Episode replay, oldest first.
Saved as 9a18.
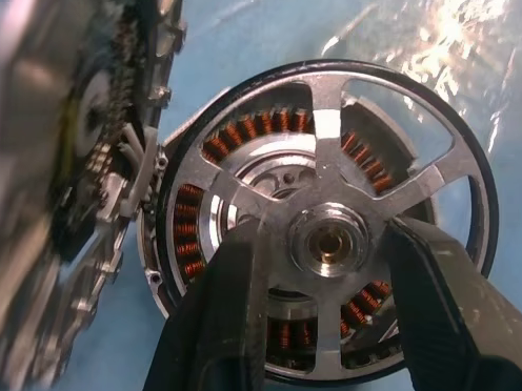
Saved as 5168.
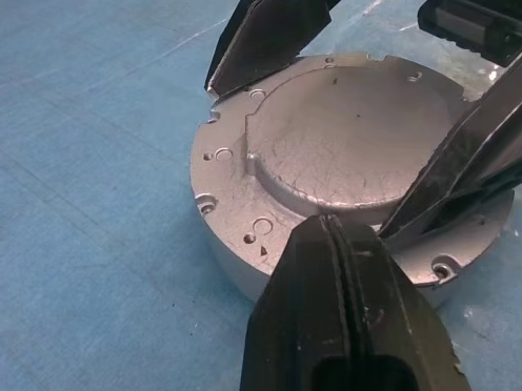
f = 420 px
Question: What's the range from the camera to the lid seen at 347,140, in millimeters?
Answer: 112 millimetres

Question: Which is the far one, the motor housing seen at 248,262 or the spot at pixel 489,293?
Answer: the spot at pixel 489,293

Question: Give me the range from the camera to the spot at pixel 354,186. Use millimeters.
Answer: 103 millimetres

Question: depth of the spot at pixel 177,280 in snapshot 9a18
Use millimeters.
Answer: 106 millimetres

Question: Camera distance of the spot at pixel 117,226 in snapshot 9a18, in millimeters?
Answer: 101 millimetres

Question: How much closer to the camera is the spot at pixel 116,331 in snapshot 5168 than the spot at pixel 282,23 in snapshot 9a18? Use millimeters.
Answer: 137 millimetres

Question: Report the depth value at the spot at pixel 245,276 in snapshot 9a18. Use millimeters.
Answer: 72 millimetres

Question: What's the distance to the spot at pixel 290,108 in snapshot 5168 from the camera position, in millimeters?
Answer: 121 millimetres

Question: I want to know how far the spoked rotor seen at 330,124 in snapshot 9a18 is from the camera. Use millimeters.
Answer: 100 millimetres

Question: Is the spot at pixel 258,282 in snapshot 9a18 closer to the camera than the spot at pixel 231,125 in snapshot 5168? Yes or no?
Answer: yes

